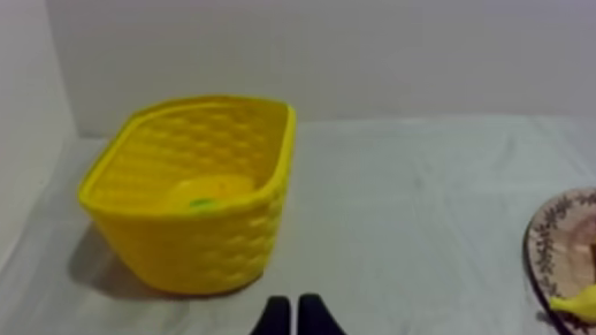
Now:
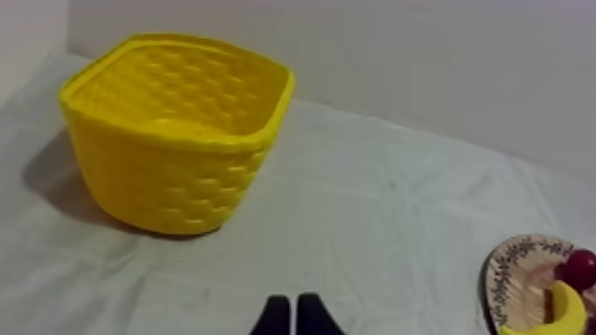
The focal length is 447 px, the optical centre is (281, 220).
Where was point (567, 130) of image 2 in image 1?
[577, 72]
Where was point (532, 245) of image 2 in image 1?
[569, 203]
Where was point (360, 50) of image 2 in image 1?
[354, 57]
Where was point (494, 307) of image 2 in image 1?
[541, 279]
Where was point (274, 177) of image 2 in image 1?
[303, 209]
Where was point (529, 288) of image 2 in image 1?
[575, 248]
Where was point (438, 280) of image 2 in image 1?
[482, 266]
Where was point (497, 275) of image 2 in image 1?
[539, 245]
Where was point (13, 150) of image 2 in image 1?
[54, 248]
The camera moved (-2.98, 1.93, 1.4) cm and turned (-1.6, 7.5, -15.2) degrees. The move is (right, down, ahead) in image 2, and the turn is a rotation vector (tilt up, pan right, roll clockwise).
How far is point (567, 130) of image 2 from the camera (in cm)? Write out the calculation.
In image 1: (577, 72)
Lens distortion: too large to triangulate
Estimated depth: about 68.4 cm
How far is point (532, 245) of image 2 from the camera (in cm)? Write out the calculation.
In image 1: (569, 203)
Lens distortion: too large to triangulate
Estimated depth: about 51.2 cm
